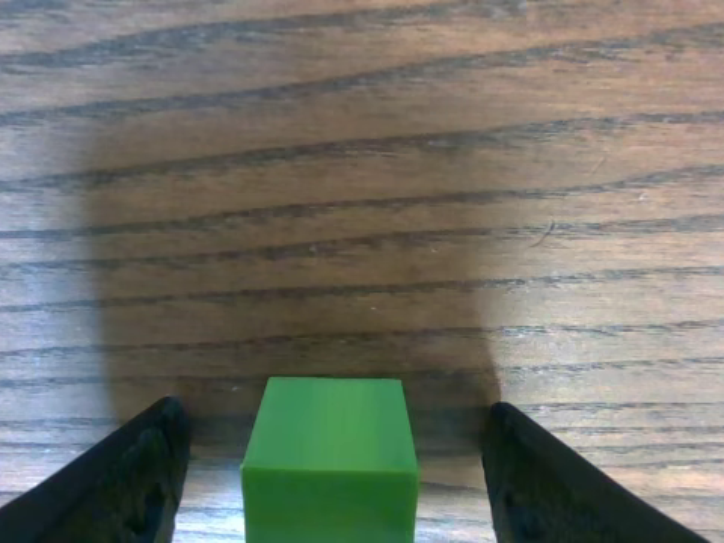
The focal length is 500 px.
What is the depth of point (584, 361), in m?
0.094
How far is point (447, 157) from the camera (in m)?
0.084
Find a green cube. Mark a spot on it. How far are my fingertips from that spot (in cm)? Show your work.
Where the fingertips would meet: at (332, 428), depth ≈ 9.9 cm
Green cube: at (331, 475), depth ≈ 7.0 cm
Ahead = object depth - fingertip depth = 7.0 - 9.9 = -2.9 cm
Right of the fingertips ≈ 0.0 cm
Down from the fingertips ≈ -0.2 cm
Total distance = √(ahead² + right² + down²) = √((-2.9)² + 0.0² + (-0.2)²) = 2.9 cm
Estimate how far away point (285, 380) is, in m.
0.092
